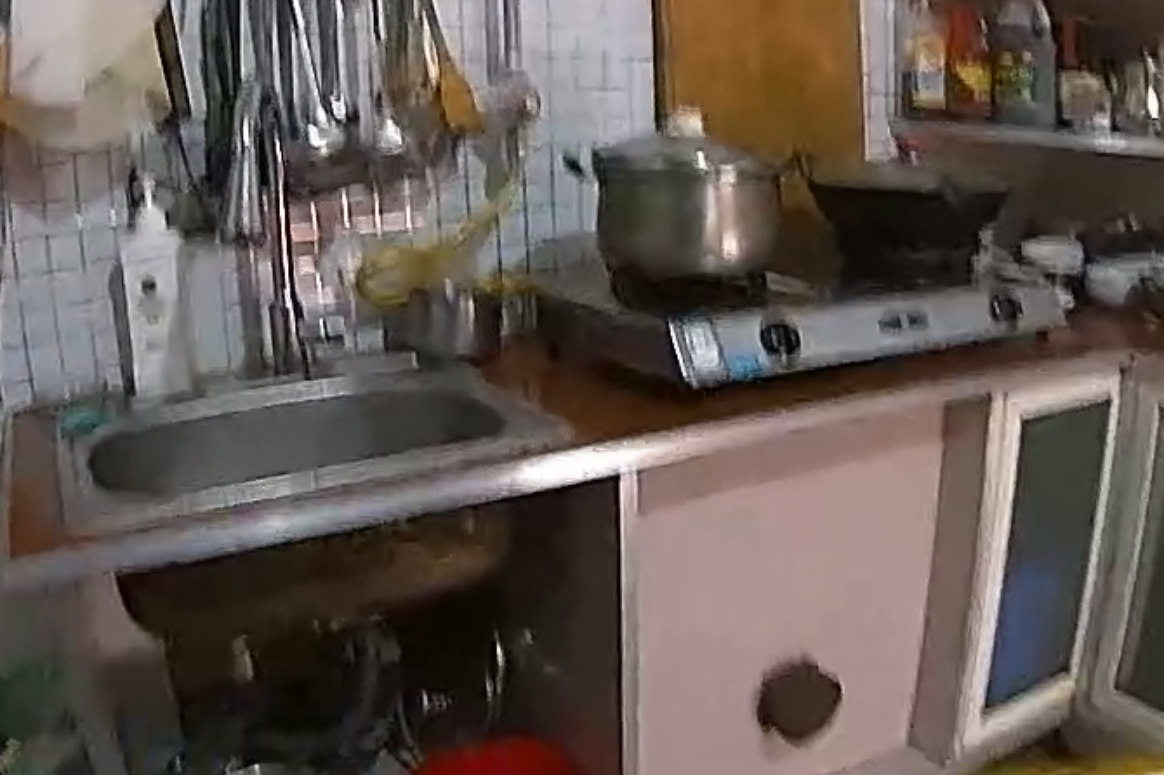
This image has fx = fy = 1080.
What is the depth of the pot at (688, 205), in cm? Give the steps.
True size ~ 24.4 cm
Edges: (597, 238), (777, 170)
Size in the image = sqrt((777 - 597)**2 + (238 - 170)**2) = 192 px
Distance from the camera = focal length * true size / size in the image = 1080 * 24.4 / 192 = 137.2 cm
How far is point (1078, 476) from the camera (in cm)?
150.6
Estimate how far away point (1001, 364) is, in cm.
136.6
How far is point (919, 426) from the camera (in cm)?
138.3
